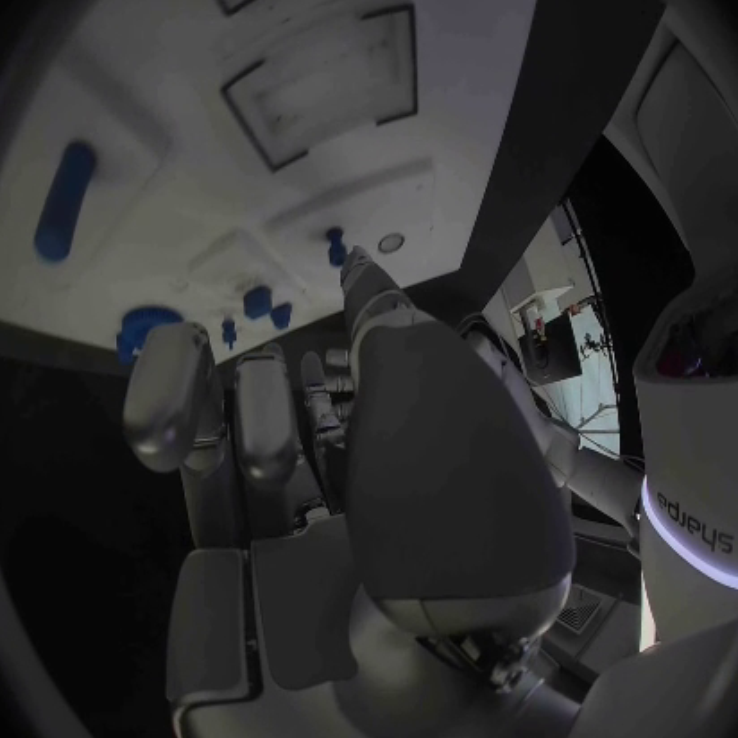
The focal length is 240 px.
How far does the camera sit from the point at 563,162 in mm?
128

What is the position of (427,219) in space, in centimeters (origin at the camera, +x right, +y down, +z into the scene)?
(4.5, -9.4, 17.1)

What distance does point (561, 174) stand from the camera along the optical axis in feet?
0.464

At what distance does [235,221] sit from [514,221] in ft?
0.811

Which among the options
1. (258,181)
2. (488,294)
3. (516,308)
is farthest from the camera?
(516,308)

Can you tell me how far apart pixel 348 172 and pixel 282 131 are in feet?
0.168

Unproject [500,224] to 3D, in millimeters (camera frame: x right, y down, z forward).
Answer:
(131, -116, 203)

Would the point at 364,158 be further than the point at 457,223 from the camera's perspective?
No

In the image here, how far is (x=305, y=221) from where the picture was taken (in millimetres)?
140

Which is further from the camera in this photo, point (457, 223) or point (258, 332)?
point (258, 332)

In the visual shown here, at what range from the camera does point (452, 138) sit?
0.352 ft

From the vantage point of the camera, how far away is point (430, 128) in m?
0.100

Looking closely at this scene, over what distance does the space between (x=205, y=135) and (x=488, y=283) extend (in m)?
0.387

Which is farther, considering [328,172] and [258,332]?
[258,332]

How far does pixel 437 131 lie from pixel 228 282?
16.8cm

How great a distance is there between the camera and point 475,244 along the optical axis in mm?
230

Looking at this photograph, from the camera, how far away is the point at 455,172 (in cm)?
13.3

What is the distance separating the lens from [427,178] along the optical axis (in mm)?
131

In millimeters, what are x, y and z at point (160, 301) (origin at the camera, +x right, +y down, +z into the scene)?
(-170, -43, 150)

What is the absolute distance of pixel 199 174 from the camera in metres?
0.086

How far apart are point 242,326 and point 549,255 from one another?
1.871 meters

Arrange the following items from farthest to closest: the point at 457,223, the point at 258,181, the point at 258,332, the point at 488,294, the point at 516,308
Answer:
the point at 516,308
the point at 488,294
the point at 258,332
the point at 457,223
the point at 258,181

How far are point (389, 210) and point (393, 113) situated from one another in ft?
0.246
